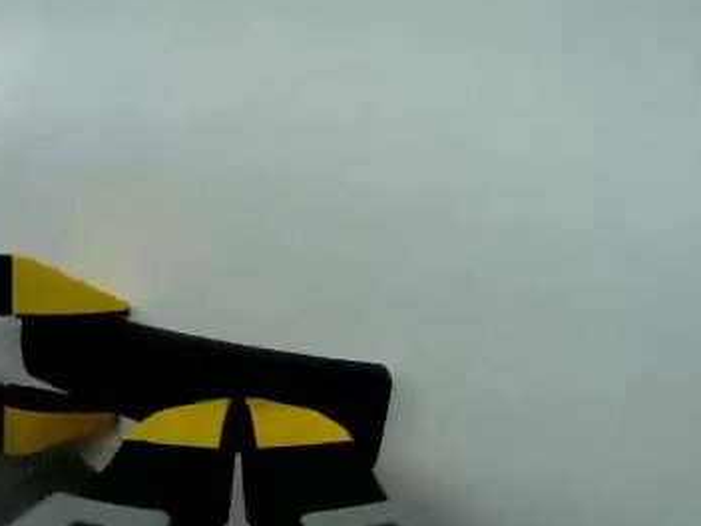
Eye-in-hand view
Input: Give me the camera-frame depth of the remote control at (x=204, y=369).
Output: 13.5 centimeters
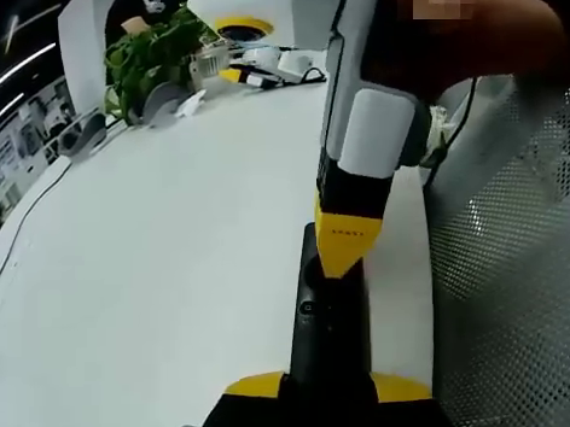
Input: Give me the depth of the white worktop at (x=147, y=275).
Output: 18.0 centimeters
